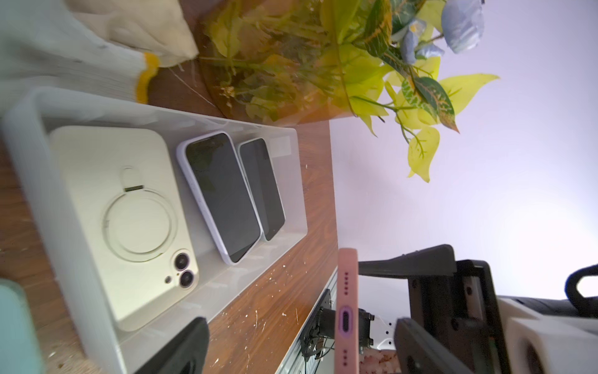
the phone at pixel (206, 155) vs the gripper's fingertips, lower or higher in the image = higher
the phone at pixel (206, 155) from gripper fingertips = 20.8 centimetres
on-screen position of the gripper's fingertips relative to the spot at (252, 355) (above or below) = above
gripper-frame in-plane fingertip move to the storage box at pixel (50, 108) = left by 15.8 centimetres, up by 7.6 centimetres
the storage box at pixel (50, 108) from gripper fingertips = 19.3 centimetres
